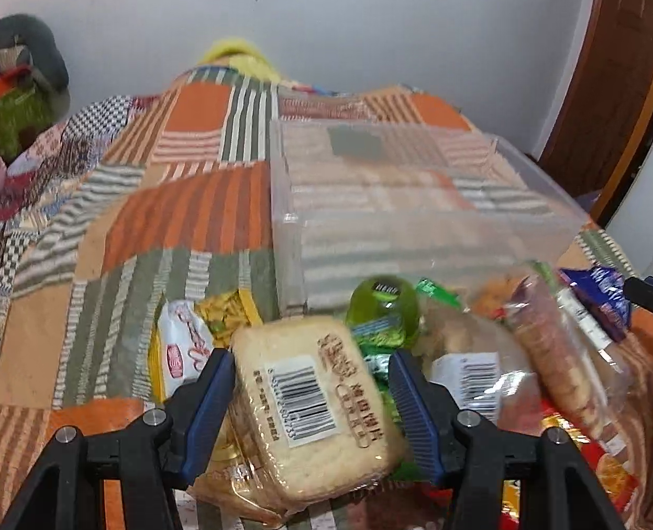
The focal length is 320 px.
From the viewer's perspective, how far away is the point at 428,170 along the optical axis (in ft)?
1.242

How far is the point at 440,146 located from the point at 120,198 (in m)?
0.390

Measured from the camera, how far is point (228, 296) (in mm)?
210

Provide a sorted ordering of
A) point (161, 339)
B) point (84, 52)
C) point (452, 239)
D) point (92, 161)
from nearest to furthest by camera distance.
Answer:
1. point (161, 339)
2. point (452, 239)
3. point (92, 161)
4. point (84, 52)

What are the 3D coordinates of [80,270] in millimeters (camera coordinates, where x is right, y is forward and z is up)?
(-233, 242, -4)

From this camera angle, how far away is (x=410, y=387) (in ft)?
0.289

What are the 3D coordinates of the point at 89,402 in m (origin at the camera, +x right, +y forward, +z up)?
(-0.154, 0.154, -0.089)

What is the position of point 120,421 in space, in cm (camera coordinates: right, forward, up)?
(-11.8, 14.0, -9.0)

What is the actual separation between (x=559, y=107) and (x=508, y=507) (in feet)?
8.273

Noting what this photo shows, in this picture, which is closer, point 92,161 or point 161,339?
point 161,339

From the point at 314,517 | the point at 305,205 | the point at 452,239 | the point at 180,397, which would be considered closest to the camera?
the point at 180,397

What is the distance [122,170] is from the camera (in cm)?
42.4

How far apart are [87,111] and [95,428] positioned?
3.279ft

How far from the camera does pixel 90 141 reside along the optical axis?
0.693m

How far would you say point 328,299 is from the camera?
0.219 metres

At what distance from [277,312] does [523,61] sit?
2211 millimetres

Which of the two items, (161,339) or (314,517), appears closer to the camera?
(314,517)

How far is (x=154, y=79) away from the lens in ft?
3.920

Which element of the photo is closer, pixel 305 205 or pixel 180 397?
pixel 180 397

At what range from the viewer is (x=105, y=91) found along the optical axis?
113.7 cm

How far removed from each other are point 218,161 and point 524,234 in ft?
1.461

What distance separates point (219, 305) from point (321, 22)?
1.537 meters

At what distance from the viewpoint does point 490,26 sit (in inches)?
49.89
